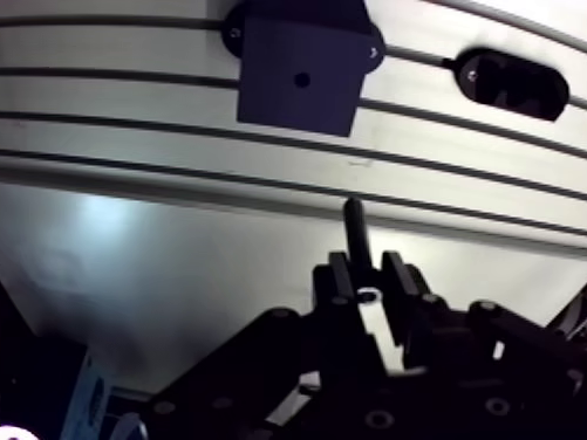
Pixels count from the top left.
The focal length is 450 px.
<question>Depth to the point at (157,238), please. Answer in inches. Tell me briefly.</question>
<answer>18.3 inches or so.</answer>
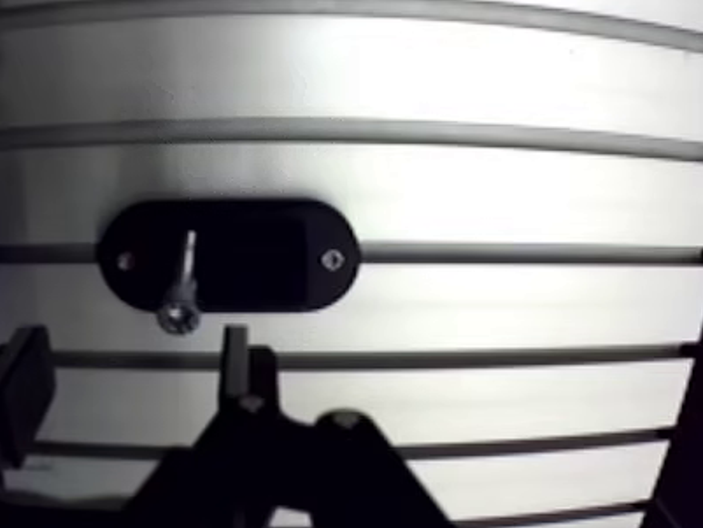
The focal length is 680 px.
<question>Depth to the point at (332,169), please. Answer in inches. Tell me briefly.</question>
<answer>10.4 inches or so.</answer>
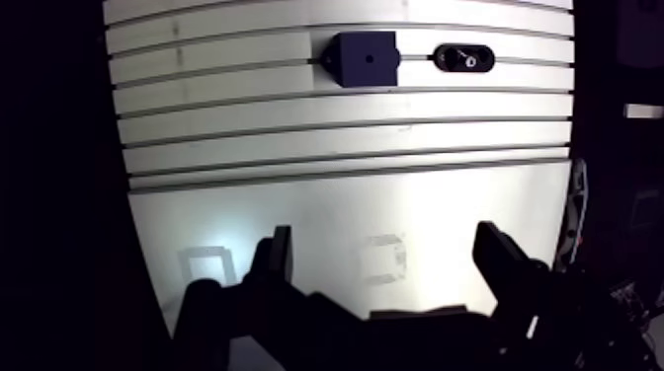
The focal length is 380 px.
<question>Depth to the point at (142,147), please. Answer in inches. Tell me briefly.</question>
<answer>22.3 inches or so.</answer>
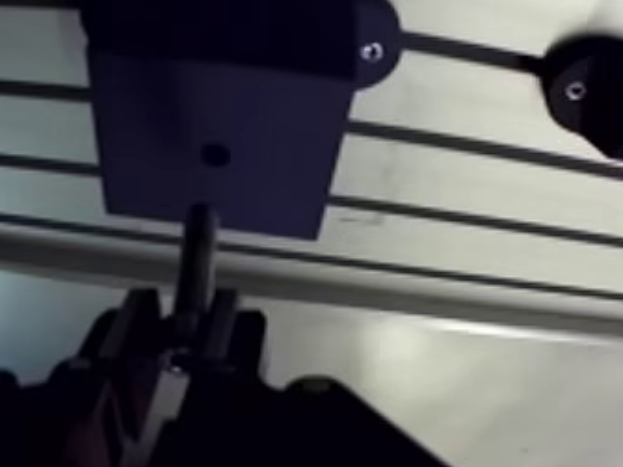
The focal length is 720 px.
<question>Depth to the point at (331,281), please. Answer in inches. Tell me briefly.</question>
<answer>15.6 inches or so.</answer>
